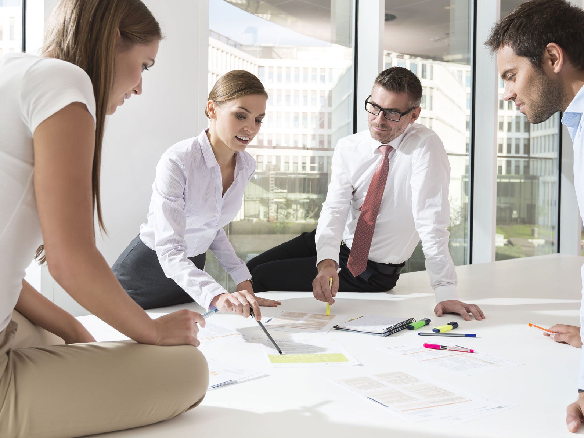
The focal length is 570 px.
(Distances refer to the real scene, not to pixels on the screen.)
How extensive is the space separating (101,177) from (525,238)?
4.19 m

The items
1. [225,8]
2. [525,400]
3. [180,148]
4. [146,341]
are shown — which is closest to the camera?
[146,341]

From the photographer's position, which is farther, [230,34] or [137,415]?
[230,34]

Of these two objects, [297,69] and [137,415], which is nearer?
[137,415]

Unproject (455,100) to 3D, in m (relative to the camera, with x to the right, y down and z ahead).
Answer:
(1.40, -1.01, 4.84)

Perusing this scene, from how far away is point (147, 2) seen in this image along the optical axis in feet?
9.83

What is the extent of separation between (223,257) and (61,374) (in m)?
1.57

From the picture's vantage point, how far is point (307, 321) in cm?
226

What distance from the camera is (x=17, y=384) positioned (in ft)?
3.49

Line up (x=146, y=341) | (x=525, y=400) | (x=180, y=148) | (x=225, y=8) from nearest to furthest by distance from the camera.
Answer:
1. (x=146, y=341)
2. (x=525, y=400)
3. (x=180, y=148)
4. (x=225, y=8)

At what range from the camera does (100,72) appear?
1198 mm

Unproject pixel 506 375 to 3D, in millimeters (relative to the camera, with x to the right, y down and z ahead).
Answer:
(620, 452, 1677)

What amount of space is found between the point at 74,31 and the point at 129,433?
863 millimetres

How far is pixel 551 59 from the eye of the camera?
5.34 ft

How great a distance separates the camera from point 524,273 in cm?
378

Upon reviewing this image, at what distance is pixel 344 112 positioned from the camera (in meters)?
4.19

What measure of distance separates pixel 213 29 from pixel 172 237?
1686mm

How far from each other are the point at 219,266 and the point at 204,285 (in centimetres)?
149

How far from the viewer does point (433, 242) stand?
268 centimetres

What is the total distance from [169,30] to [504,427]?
8.53ft

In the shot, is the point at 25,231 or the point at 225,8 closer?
the point at 25,231

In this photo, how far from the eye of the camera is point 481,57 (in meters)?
4.94

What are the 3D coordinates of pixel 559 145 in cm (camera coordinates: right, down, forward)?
(279, -76, 594)
